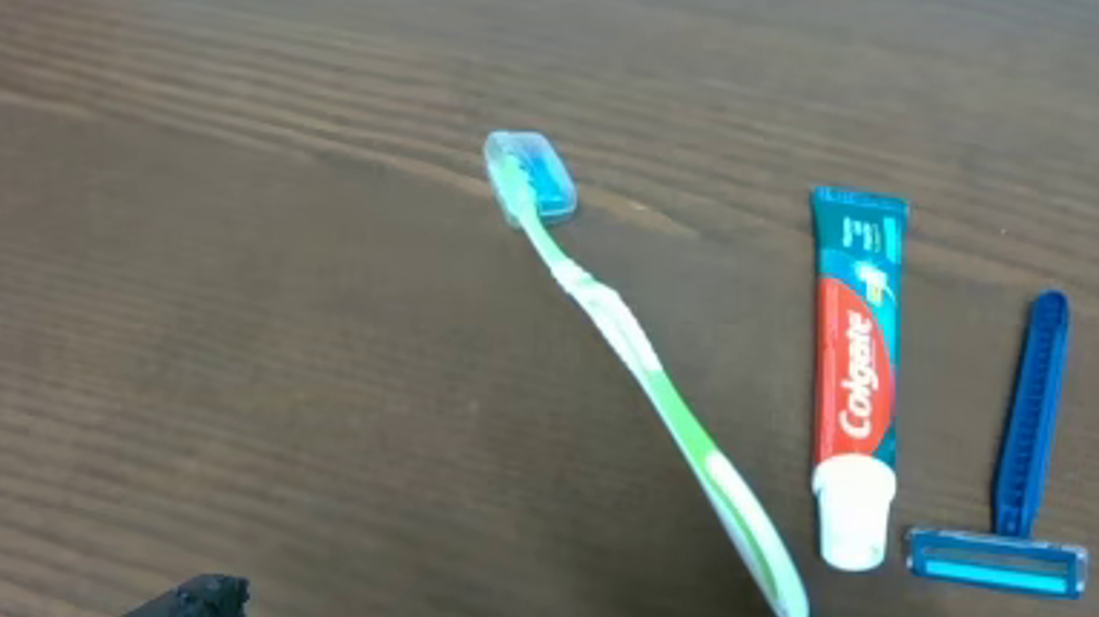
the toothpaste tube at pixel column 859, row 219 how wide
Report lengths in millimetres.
Somewhere near 22mm.

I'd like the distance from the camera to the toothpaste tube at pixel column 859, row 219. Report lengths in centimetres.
32.2cm, roughly.

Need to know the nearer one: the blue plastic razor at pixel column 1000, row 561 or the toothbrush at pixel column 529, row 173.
Should be the blue plastic razor.

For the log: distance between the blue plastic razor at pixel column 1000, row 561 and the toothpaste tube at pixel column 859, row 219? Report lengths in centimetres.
It's about 12.6cm.

